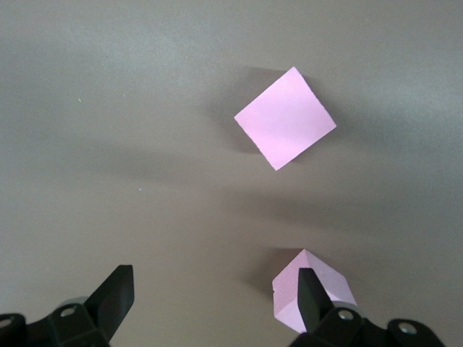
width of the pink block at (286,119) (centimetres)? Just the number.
6.0
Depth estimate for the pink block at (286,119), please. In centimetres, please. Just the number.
22.9
